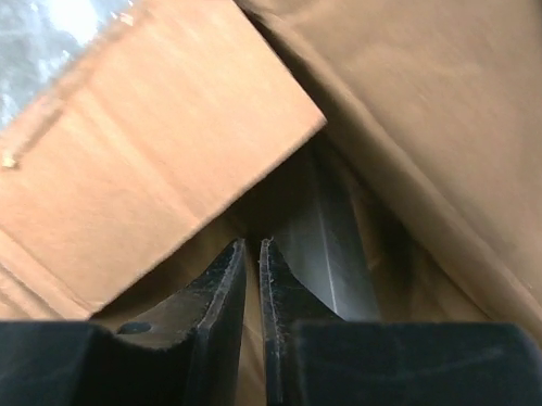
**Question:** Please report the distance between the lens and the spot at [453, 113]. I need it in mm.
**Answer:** ~85 mm

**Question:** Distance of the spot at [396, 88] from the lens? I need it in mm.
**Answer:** ~88 mm

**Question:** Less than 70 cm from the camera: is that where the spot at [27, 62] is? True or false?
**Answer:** true

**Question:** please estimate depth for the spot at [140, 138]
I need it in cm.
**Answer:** ~10.1 cm

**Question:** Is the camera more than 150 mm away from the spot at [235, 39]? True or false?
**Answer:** false

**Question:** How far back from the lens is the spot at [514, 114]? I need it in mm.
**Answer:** ~80 mm

